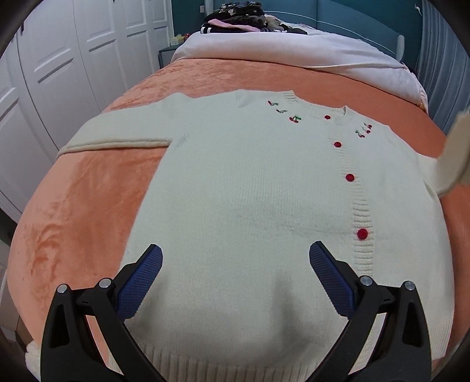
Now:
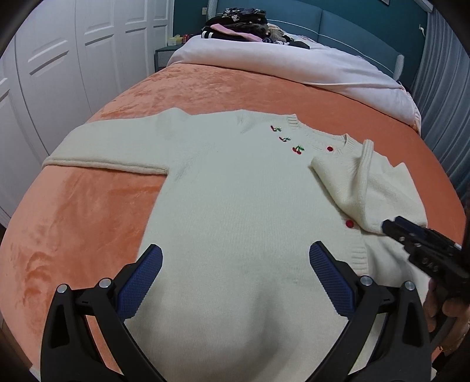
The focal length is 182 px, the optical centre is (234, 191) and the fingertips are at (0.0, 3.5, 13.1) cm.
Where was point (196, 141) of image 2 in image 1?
[197, 117]
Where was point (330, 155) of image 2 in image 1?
[327, 123]
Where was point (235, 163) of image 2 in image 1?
[233, 131]
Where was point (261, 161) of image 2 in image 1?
[258, 128]
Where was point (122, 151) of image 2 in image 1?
[130, 131]
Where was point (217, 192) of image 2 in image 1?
[214, 154]
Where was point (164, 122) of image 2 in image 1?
[168, 106]
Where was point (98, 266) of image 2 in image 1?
[103, 226]
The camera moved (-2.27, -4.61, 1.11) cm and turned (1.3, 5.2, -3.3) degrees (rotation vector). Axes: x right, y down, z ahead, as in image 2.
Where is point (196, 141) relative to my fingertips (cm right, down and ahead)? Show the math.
Same point in image 1: (197, 117)
Lens distortion: too large to triangulate
Depth by eye ≈ 27.2 cm
Right of the camera ≈ -5.9 cm
Down from the camera ≈ -7.9 cm
From the fingertips = (right, down, depth) - fingertips = (-5.9, -7.9, 27.2) - (0.0, 3.5, 13.1) = (-5.9, -11.4, 14.1) cm
Would closing now pinch that exact spot? no
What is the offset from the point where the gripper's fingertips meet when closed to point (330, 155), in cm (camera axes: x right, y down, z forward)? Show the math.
Same point in image 1: (327, 123)
Lens distortion: too large to triangulate
Depth by eye ≈ 28.8 cm
Right of the camera ≈ 17.1 cm
Down from the camera ≈ -6.5 cm
From the fingertips = (right, down, depth) - fingertips = (17.1, -6.5, 28.8) - (0.0, 3.5, 13.1) = (17.1, -10.0, 15.7) cm
Would closing now pinch that exact spot? no
